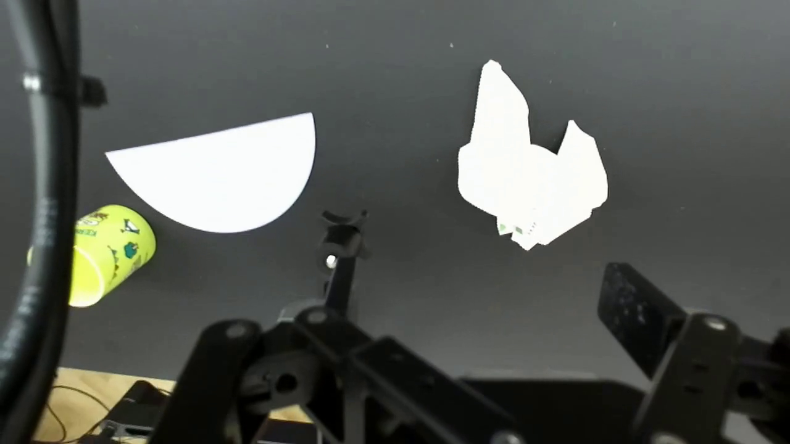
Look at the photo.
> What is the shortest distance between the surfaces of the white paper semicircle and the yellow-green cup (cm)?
1.8 cm
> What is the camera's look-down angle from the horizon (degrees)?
64°
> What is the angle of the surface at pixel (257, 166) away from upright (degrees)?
90°
